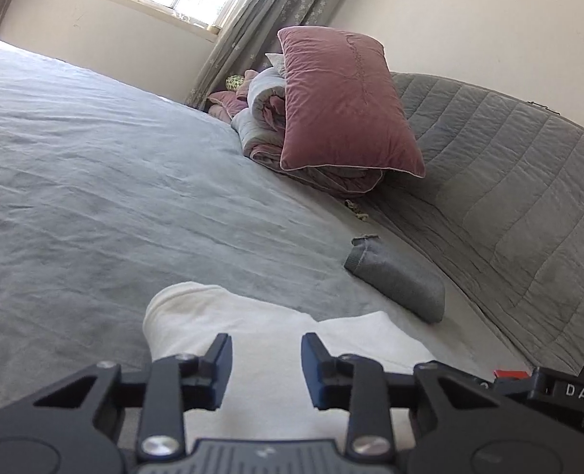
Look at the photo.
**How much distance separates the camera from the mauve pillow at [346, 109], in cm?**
roughly 96.9 cm

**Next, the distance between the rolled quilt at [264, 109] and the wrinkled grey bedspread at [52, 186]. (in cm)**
roughly 87.5 cm

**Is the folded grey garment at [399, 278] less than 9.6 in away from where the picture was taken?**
no

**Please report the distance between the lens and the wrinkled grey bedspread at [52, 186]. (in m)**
roughly 0.338 m

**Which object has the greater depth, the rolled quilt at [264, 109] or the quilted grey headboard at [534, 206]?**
the rolled quilt

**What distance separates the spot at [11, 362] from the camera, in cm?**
roughly 14.8 cm

